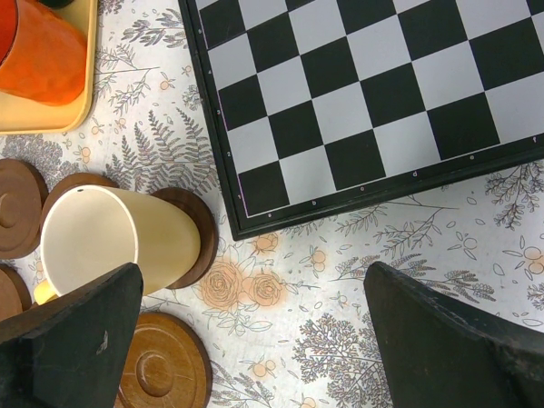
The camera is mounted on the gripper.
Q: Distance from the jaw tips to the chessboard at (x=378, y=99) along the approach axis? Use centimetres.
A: 15.8
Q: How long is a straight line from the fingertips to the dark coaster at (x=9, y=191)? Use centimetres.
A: 38.4
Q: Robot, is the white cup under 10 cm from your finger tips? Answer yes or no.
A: No.
